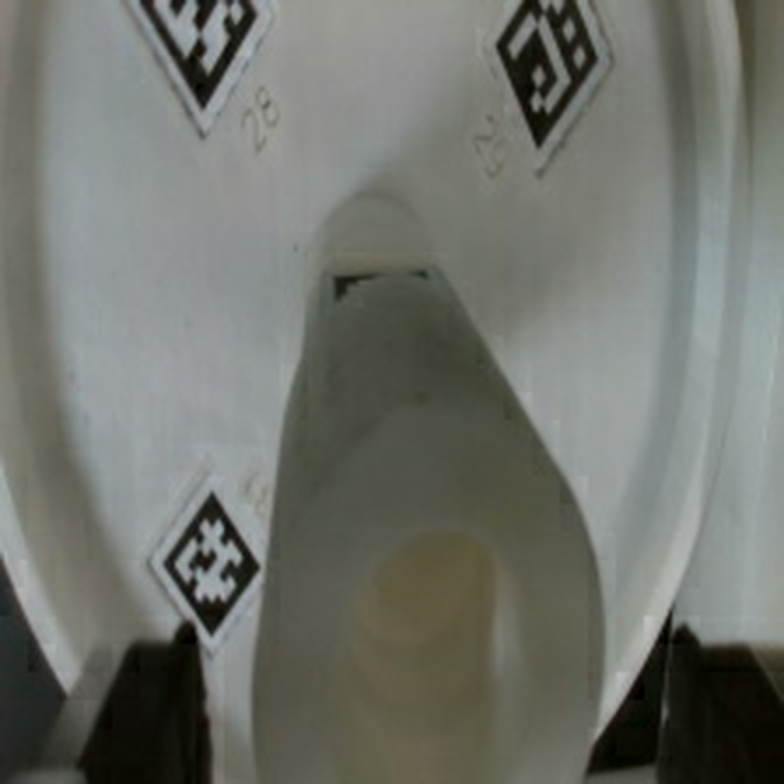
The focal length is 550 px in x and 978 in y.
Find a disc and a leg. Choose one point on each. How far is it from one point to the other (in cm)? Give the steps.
Disc: at (124, 316), depth ≈ 15.1 cm
Leg: at (439, 526), depth ≈ 6.4 cm
Gap across the image ≈ 8.2 cm
Depth gap = 15.1 - 6.4 = 8.7 cm
Total distance = √(gap across the image² + depth gap²) = √(8.2² + 8.7²) = 12.0 cm
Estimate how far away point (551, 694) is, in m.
0.072
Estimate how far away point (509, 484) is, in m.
0.064
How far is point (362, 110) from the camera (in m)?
0.147
